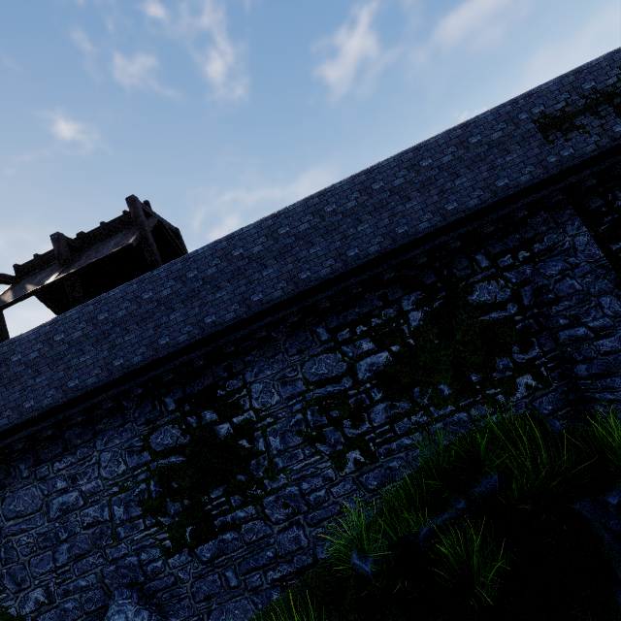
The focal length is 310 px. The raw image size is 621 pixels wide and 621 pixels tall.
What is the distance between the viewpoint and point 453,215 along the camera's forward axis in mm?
8609

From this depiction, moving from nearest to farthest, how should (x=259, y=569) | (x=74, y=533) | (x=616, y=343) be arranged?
(x=616, y=343)
(x=259, y=569)
(x=74, y=533)

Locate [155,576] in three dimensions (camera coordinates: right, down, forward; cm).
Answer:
(-430, 740, 862)

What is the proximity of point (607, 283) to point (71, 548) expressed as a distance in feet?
53.5

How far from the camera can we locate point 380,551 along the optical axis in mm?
4254

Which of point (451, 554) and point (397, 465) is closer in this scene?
point (451, 554)

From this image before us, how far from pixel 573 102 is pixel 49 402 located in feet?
56.7

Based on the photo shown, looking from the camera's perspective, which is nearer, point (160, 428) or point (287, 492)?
point (287, 492)

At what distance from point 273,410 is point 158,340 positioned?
391 cm

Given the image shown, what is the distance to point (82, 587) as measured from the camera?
880cm

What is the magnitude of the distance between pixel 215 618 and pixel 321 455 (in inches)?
201

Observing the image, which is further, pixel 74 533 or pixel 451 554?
pixel 74 533

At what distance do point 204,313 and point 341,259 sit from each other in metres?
4.24

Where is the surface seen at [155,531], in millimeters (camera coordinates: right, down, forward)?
(-4381, 6248, 8789)

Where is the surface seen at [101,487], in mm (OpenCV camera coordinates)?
(-6150, 5209, 9133)

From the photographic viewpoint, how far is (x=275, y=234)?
9102 millimetres

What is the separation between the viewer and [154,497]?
8922mm

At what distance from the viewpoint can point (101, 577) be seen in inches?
346

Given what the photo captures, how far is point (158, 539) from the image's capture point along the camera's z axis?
28.7 feet

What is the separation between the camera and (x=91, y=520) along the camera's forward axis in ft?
29.6

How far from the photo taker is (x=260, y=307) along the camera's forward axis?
29.0 ft

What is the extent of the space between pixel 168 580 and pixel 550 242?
14199mm

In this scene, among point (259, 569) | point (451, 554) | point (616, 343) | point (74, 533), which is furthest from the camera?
point (74, 533)
